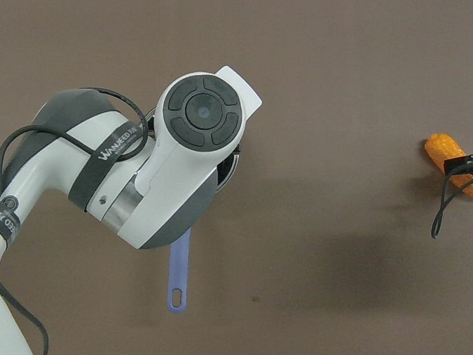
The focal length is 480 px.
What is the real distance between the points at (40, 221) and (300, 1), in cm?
64.3
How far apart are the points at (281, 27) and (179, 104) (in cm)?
58.8
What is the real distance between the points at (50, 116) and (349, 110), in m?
0.636
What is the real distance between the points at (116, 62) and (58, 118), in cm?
49.0
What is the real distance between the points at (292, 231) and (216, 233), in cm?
13.7
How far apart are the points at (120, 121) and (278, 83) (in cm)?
51.3
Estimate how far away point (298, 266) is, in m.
0.859
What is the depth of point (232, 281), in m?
0.852
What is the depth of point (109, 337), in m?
0.836
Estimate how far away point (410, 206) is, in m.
0.871
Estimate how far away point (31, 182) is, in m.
0.430
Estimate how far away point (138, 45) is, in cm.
91.2
